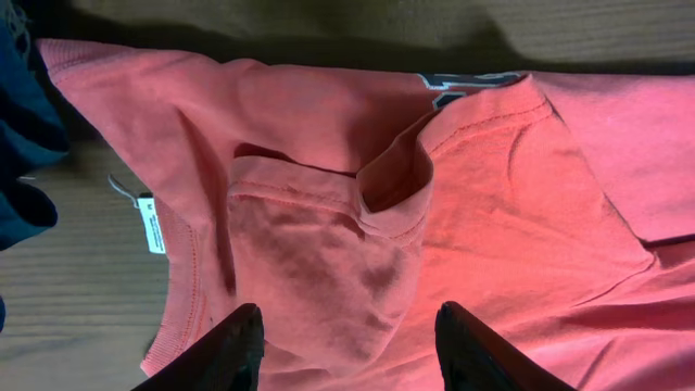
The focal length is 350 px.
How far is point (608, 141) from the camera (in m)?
0.172
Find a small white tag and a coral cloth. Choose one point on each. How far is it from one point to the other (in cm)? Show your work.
Small white tag: at (146, 202), depth ≈ 18.0 cm
Coral cloth: at (361, 206), depth ≈ 16.1 cm
Gap in the image plane ≈ 11.0 cm
Depth gap = 18.0 - 16.1 = 1.9 cm
Distance = √(gap in the image plane² + depth gap²) = √(11.0² + 1.9²) = 11.2 cm
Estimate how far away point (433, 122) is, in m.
0.154
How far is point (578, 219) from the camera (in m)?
0.187
